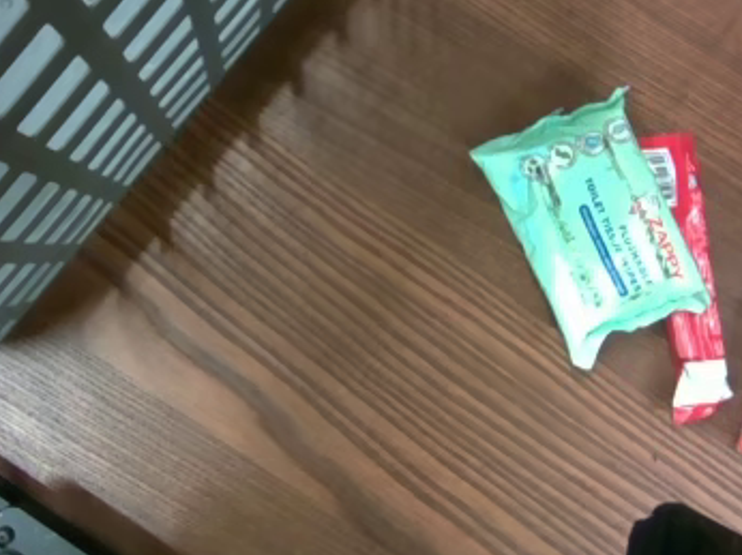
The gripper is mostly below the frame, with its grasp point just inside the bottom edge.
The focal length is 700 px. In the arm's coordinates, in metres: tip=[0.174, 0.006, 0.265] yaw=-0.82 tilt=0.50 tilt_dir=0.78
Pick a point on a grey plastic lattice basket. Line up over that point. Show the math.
Grey plastic lattice basket: at (26, 35)
Spot straight below the gripper: (317, 380)
Error right in the picture: about -0.066 m
Error up in the picture: about 0.095 m
Picture right, in the arm's axes = (cos(yaw), sin(yaw)) = (cos(-0.82), sin(-0.82)) = (0.682, -0.731)
Picture up, in the arm's axes = (-sin(yaw), cos(yaw)) = (0.731, 0.682)
Move = error right * picture right + error up * picture up = -0.066 * (0.682, -0.731) + 0.095 * (0.731, 0.682) = (0.024, 0.113) m
Target = tip + move = (0.174, 0.006) + (0.024, 0.113) = (0.198, 0.119) m
Distance to move = sqrt(0.024^2 + 0.113^2) = 0.116 m
Lined up before moving (within 0.02 m)? 0.116 >= 0.02, so no
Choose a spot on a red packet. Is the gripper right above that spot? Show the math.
Red packet: at (670, 148)
Spot straight below the gripper: (317, 380)
Error right in the picture: about 0.186 m
Error up in the picture: about 0.126 m
Picture right, in the arm's axes = (cos(yaw), sin(yaw)) = (cos(-0.82), sin(-0.82)) = (0.682, -0.731)
Picture up, in the arm's axes = (-sin(yaw), cos(yaw)) = (0.731, 0.682)
Move = error right * picture right + error up * picture up = 0.186 * (0.682, -0.731) + 0.126 * (0.731, 0.682) = (0.219, -0.050) m
Target = tip + move = (0.174, 0.006) + (0.219, -0.050) = (0.393, -0.044) m
Distance to move = sqrt(0.219^2 + (-0.050)^2) = 0.225 m
Lined up (within 0.02 m)? 0.225 >= 0.02, so no
